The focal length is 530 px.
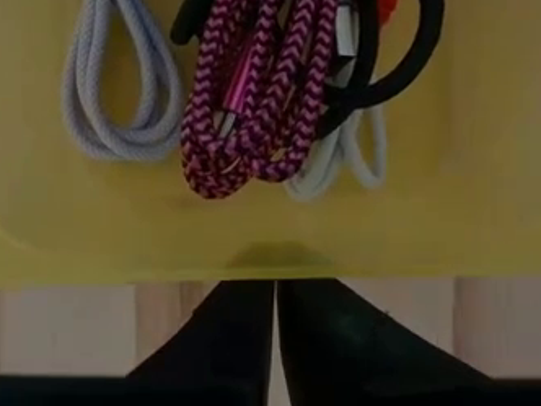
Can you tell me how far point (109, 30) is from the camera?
0.459ft

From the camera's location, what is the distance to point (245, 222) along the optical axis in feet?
0.495

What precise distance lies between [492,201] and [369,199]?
0.114 feet

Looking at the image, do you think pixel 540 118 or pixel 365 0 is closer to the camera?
pixel 365 0

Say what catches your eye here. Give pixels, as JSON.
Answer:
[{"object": "pale cord", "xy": [357, 162]}]

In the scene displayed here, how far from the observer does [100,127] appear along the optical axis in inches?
5.22

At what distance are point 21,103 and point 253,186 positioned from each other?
7.1cm

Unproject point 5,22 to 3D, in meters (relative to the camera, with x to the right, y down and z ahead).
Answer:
(-0.076, -0.052, 0.144)

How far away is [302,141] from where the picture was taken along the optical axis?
105 mm

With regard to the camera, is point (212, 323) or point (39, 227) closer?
point (212, 323)

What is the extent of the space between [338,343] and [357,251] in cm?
8.3

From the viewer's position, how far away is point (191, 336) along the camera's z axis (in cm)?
6.8

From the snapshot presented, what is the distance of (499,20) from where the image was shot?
0.499 ft

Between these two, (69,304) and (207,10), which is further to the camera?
(69,304)

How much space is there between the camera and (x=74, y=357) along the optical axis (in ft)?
0.498

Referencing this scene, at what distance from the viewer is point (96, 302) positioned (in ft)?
0.499

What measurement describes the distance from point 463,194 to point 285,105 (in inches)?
2.81

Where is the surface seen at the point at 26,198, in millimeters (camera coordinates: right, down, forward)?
(-71, -1, 149)
